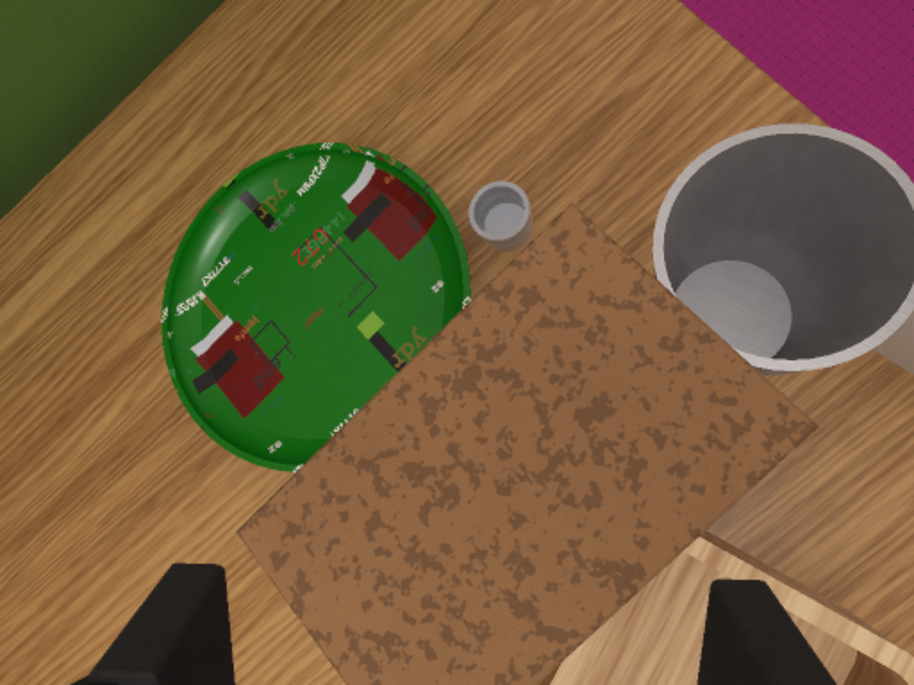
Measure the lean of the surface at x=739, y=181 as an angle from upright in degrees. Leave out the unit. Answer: 4
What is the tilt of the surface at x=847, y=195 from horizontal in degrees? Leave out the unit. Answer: 86
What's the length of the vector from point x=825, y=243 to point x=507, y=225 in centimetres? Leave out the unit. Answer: 16
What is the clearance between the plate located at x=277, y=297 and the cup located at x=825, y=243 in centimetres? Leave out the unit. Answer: 10
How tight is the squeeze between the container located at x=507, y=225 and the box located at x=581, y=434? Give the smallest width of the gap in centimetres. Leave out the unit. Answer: 7
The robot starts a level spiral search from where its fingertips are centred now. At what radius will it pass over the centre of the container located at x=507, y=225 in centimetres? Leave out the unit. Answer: 15
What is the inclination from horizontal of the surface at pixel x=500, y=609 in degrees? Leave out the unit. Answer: 0
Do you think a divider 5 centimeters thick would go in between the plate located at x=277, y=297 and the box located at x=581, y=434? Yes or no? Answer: no
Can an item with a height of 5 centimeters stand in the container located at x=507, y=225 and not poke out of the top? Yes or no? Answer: no
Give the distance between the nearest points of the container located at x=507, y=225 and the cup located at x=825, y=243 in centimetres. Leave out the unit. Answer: 8
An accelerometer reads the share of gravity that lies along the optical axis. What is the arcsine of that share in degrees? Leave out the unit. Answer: 73
